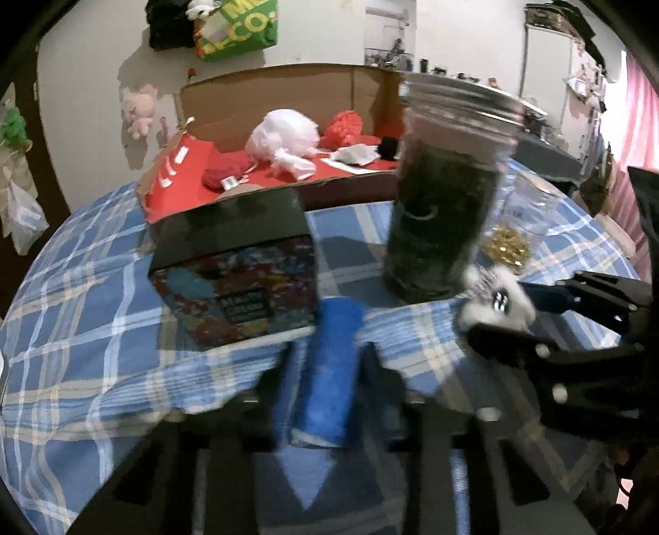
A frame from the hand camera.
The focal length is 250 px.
Measured point to point, the blue rolled cloth at 330,371 and the orange-red puff at 350,126 are 34.3 centimeters apart.
Of the red ball at 225,171 and the orange-red puff at 350,126, the one with the larger depth is the orange-red puff.
The camera sees the blue rolled cloth at 330,371 at a depth of 10.2 centimeters.
From the lens, the surface at 294,447 is about 9.5 centimeters away.
Out of the surface at 129,312 and the open cardboard box at 288,82, closest to the camera is the surface at 129,312.
